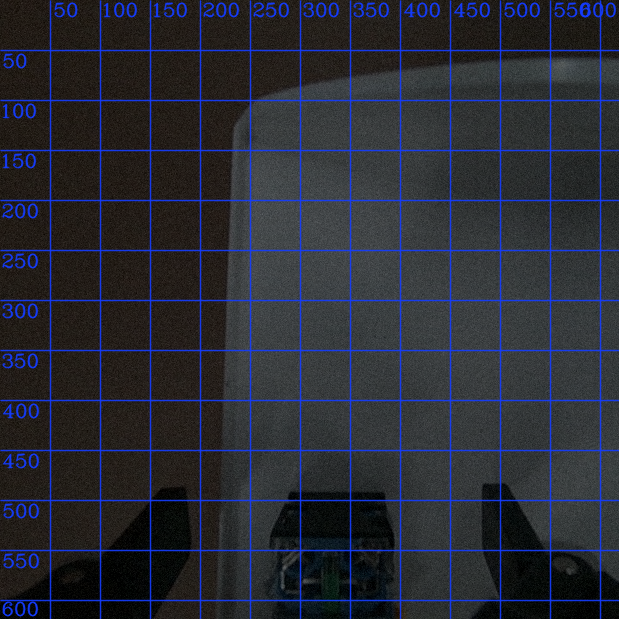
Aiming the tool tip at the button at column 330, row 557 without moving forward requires 0.1 in left and 1.0 in down.
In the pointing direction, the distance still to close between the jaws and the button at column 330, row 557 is 0.2 in.
